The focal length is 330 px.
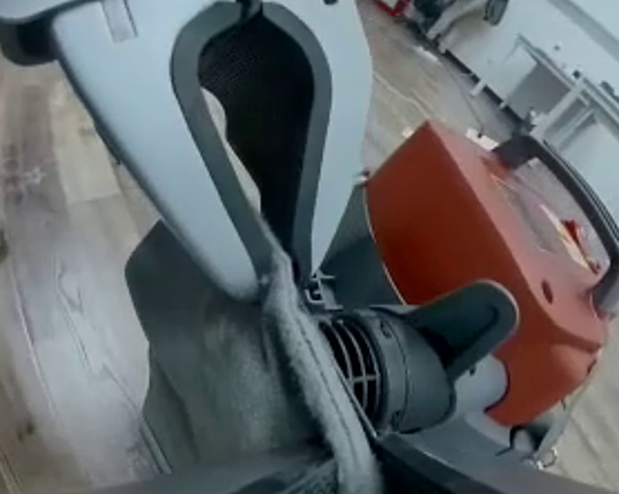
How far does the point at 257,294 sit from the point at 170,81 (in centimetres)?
7.1

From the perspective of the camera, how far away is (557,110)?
5.849 ft

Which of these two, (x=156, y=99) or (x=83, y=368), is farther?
(x=83, y=368)

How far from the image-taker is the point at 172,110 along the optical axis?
0.302ft

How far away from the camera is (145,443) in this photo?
0.38 metres

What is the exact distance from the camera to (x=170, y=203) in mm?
96

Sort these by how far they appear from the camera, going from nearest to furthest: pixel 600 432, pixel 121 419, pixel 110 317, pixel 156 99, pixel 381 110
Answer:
pixel 156 99 → pixel 121 419 → pixel 110 317 → pixel 600 432 → pixel 381 110

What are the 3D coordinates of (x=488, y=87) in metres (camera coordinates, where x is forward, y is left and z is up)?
(3.723, -2.219, 2.103)

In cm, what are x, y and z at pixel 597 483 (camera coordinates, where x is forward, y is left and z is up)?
(61.9, -82.4, -70.1)

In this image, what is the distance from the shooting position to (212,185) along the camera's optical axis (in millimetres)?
100

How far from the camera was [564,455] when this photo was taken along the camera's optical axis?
641 millimetres

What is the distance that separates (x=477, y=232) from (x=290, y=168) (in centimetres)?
11.3

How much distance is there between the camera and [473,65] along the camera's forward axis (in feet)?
12.43

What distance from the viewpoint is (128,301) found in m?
0.49

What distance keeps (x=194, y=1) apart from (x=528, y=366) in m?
0.21

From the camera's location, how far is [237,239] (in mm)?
107

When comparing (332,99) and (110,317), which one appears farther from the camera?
(110,317)

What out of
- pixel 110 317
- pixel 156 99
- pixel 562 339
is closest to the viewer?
pixel 156 99

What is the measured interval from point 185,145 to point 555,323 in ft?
0.57

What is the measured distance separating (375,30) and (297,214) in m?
3.20

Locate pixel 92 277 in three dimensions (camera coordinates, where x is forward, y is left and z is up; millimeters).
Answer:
(483, 333, -41)

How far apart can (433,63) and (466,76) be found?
39.81 inches

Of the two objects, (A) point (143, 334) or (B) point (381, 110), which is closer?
(A) point (143, 334)
